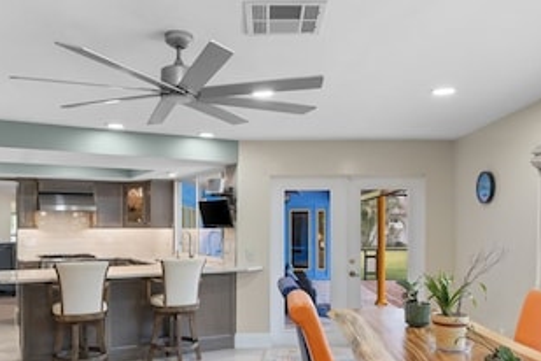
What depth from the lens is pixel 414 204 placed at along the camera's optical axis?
19.0 feet

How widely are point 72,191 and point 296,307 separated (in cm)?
682

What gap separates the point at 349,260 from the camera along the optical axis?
18.6ft

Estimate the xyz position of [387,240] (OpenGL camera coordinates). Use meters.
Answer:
(1.72, -0.92, -6.91)

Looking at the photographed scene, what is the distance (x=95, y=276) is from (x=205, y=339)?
1689 millimetres

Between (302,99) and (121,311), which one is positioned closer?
(302,99)

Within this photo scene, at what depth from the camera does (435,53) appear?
9.77 ft

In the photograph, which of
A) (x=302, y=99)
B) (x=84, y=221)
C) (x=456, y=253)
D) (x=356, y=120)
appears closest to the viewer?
(x=302, y=99)

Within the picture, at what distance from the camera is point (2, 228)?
1160cm

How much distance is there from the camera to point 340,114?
4471 mm

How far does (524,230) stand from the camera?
4150 millimetres

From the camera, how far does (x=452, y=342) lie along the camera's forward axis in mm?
2371

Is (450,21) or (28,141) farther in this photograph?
(28,141)

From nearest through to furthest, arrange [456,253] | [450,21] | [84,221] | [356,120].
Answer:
[450,21] → [356,120] → [456,253] → [84,221]

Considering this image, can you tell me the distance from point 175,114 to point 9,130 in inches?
67.2

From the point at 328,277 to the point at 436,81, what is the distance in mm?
2998

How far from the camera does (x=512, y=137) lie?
4450mm

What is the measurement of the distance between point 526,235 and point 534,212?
0.22 metres

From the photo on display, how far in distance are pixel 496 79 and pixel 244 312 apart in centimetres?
365

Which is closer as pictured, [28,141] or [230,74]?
[230,74]

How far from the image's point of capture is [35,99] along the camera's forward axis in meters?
3.89

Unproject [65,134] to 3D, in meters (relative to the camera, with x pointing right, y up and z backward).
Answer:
(-2.12, 0.46, -4.94)

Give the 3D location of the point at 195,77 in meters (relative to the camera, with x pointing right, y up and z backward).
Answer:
(-0.38, 0.50, -2.45)
